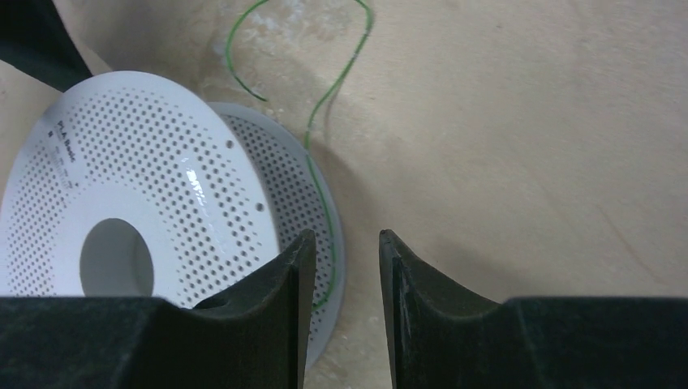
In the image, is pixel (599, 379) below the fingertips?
yes
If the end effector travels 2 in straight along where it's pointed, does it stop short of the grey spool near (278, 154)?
yes
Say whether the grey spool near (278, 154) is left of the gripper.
yes
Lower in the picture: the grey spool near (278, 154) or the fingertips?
the fingertips
